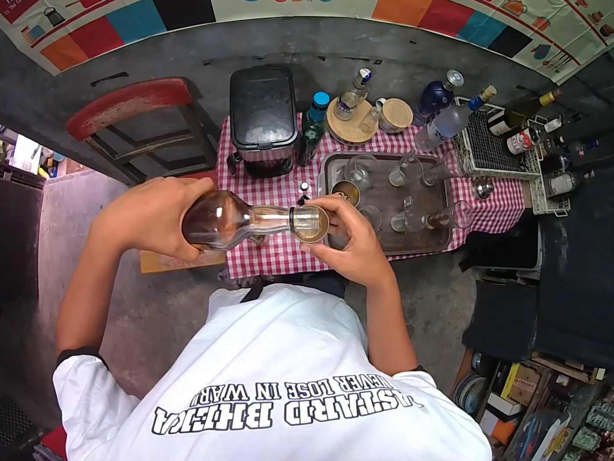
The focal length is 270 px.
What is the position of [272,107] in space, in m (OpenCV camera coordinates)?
(-0.069, -0.242, 0.487)

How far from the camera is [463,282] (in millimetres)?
1449

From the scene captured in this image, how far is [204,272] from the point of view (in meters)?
1.269

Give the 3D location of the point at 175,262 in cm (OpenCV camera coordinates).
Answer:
(-49.6, 12.6, 92.0)

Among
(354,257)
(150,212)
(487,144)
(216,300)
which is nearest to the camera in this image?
(150,212)

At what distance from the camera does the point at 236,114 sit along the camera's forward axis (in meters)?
0.480

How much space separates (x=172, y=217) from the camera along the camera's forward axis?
262 millimetres

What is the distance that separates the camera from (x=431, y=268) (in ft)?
4.709

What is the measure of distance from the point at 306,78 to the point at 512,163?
2.629 feet

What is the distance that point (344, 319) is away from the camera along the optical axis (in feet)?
1.557

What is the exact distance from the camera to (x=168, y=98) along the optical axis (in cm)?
57.1

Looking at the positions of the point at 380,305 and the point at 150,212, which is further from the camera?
the point at 380,305

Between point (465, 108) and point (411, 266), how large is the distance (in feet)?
3.299

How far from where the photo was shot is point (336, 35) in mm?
455

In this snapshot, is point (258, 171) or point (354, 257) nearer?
point (354, 257)

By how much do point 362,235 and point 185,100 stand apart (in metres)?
0.598

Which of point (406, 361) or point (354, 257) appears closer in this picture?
point (354, 257)

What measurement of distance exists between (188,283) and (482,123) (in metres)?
1.518

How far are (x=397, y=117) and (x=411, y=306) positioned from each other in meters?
1.124

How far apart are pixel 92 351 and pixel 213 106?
2.365 feet

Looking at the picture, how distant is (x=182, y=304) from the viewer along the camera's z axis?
1.330m

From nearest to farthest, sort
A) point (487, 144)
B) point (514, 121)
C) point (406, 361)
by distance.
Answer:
point (406, 361)
point (514, 121)
point (487, 144)

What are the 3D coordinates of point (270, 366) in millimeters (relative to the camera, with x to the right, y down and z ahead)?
(-39, 147, 260)
